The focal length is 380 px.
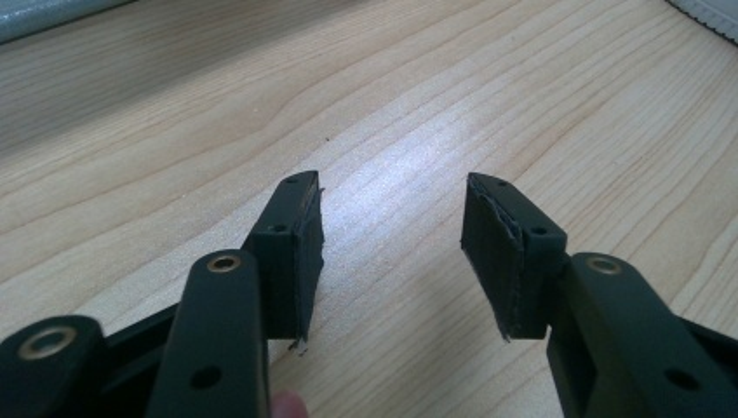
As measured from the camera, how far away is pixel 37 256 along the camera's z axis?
105 millimetres

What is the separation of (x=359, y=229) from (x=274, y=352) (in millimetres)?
45

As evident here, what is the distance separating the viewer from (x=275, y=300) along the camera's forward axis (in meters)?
0.078

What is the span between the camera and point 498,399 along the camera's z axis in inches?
4.26

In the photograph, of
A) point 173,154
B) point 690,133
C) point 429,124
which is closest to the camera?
point 173,154

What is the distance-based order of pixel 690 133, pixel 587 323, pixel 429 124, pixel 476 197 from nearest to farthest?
pixel 587 323, pixel 476 197, pixel 429 124, pixel 690 133

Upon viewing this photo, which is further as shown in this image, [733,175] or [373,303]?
[733,175]

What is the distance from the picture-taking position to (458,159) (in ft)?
0.460

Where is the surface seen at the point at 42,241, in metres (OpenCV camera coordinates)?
(-0.093, 0.009, 0.107)

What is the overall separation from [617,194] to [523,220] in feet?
0.300

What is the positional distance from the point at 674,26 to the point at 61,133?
0.912 feet

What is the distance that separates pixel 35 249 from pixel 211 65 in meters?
0.082

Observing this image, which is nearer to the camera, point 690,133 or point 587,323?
point 587,323

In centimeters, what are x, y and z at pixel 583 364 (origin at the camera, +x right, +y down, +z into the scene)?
(3.9, 2.8, 6.7)

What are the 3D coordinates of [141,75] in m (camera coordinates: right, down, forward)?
(-0.081, -0.048, 0.134)

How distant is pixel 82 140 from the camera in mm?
121

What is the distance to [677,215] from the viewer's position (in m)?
0.146

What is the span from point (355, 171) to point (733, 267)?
5.68 inches

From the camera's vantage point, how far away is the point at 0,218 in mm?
107

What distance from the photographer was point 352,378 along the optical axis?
0.105 m

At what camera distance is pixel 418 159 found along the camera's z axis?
0.138m

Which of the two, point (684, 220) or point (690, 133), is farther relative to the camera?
point (690, 133)

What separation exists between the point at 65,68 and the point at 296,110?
80 millimetres
